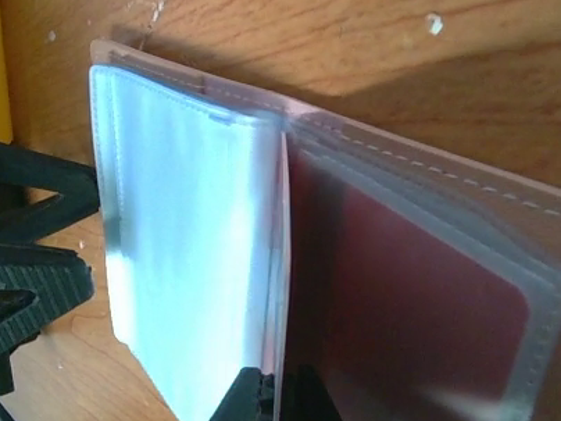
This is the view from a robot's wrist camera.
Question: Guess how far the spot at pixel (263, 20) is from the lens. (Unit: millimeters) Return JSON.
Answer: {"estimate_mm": 111}

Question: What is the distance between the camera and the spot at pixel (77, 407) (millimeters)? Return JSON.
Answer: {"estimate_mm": 295}

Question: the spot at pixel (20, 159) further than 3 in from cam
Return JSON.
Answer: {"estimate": true}

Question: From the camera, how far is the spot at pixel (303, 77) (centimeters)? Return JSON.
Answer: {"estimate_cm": 10.5}

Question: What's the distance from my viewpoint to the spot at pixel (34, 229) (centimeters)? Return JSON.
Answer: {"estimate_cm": 19.4}

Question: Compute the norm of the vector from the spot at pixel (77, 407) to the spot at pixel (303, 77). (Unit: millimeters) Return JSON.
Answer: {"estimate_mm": 259}

